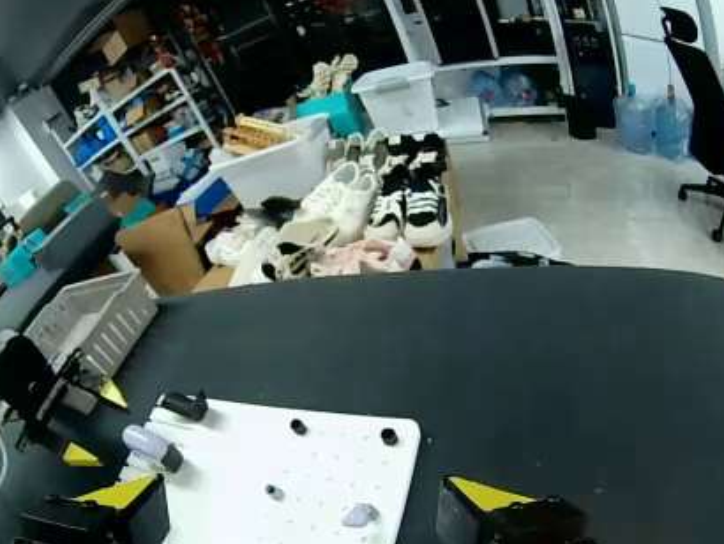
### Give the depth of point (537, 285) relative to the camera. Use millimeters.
355 millimeters

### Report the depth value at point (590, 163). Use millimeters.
2018 millimeters

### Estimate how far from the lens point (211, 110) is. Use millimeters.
3252 millimeters

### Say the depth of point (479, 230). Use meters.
1.706 meters

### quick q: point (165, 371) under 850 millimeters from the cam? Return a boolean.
True

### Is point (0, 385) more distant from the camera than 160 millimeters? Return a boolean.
True

